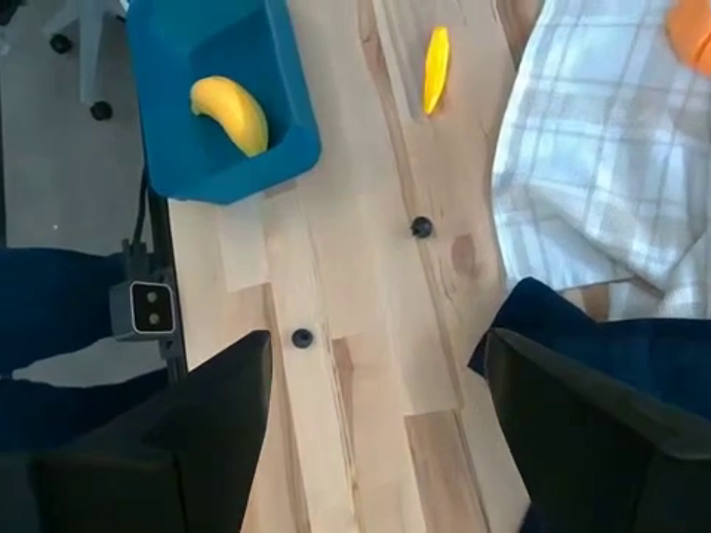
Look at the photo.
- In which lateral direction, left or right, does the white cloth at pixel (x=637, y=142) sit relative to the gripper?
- Right
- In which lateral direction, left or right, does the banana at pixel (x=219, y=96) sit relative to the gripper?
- Left
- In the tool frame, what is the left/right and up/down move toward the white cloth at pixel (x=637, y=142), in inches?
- Right by 6.9 inches, up by 0.9 inches
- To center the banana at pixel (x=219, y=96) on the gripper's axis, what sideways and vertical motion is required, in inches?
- Left by 4.3 inches, up by 1.9 inches
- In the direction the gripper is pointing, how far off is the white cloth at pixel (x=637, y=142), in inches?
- 8.3 inches
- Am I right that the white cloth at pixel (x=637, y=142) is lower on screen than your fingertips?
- No
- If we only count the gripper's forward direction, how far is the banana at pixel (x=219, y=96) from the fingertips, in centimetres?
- 31.8 centimetres
